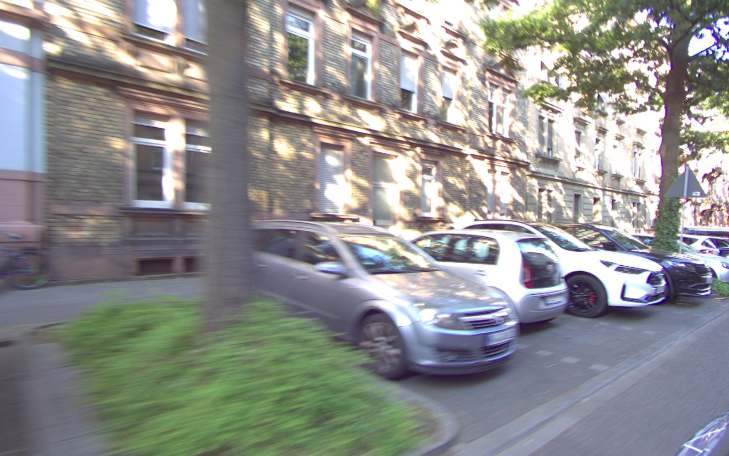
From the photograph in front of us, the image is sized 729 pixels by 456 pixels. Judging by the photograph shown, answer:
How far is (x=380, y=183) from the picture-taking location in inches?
561

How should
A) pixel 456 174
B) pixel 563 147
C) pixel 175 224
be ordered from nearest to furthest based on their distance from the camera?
pixel 175 224
pixel 456 174
pixel 563 147

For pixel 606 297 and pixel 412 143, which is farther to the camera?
pixel 412 143

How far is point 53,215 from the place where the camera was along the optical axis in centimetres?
813

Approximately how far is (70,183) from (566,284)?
358 inches

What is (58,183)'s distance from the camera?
8066 mm

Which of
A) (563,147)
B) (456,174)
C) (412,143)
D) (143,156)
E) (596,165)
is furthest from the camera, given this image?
(596,165)

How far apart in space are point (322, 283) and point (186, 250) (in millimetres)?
5922

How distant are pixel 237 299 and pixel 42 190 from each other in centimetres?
490

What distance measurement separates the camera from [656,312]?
26.4 ft

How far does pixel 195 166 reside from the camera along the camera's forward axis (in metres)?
14.5

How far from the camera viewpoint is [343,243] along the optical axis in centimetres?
492

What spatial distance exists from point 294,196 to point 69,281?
5.57 meters

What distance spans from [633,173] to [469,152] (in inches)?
773

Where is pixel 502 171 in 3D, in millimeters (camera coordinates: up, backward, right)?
(2420, -19112, 6109)

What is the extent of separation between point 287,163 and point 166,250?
389cm

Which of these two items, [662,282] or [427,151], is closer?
[662,282]

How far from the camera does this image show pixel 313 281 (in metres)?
4.94

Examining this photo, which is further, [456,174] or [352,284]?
[456,174]

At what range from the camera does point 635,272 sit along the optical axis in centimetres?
723

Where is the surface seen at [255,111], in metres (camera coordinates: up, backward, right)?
(0.87, -3.33, -0.85)

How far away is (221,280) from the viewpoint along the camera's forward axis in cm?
312

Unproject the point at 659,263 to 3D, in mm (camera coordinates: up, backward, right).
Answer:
(-595, -7644, 5178)
